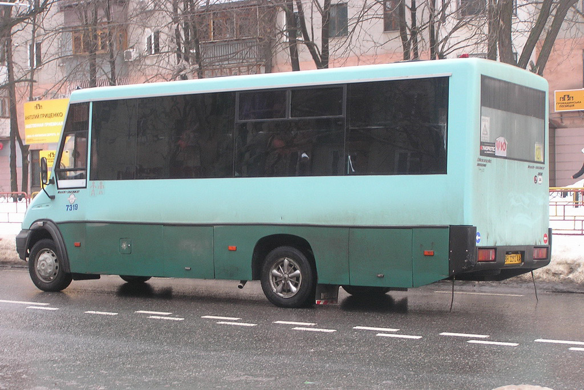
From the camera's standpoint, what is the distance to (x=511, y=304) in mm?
11062

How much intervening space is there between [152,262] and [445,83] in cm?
473

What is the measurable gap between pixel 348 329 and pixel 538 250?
290 cm

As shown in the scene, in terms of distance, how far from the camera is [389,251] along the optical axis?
33.5ft

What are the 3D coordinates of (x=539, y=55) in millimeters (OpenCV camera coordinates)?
(5079, -2858, 18156)

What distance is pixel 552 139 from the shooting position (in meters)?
35.8

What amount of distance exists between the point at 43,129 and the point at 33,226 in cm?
1101

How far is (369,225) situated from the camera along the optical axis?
34.0 feet

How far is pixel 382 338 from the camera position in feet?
28.1

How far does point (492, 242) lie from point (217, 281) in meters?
5.93

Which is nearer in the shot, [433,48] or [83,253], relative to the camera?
[83,253]

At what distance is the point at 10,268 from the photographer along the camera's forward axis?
17.5 metres

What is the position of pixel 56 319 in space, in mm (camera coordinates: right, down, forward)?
(-2701, 1421, 10148)

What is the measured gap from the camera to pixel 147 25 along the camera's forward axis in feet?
74.5

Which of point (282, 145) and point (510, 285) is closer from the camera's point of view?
point (282, 145)

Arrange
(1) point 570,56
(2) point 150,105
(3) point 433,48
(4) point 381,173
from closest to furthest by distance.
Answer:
1. (4) point 381,173
2. (2) point 150,105
3. (3) point 433,48
4. (1) point 570,56

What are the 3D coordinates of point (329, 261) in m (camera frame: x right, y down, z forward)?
(0.45, 0.81, 10.66)

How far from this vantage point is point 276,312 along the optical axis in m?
10.6

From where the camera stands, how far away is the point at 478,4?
2034 cm

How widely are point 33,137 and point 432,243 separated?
16.4m

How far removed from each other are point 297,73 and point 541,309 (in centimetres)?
408

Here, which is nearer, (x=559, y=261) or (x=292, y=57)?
(x=559, y=261)

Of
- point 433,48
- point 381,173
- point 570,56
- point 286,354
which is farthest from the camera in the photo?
point 570,56
